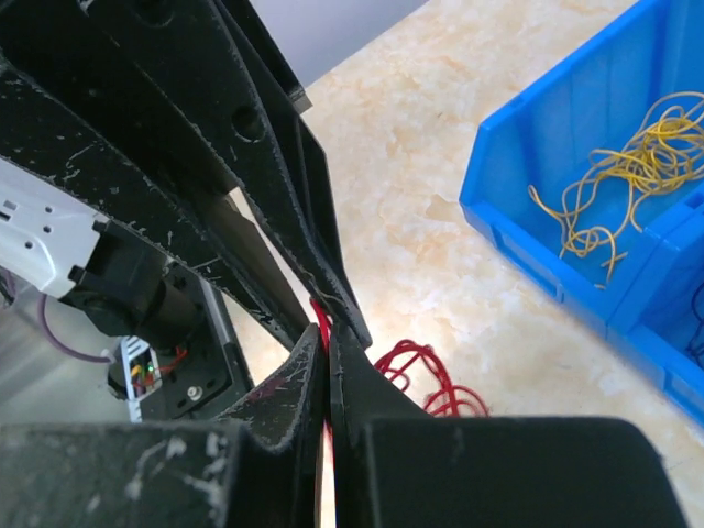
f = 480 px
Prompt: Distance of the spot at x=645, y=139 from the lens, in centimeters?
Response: roughly 36.2 centimeters

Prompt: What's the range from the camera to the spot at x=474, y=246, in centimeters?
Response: roughly 43.5 centimeters

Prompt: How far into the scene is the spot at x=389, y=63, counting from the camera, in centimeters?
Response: roughly 63.3 centimeters

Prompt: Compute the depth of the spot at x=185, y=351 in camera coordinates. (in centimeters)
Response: roughly 48.6 centimeters

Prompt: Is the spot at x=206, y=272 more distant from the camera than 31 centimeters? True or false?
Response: false

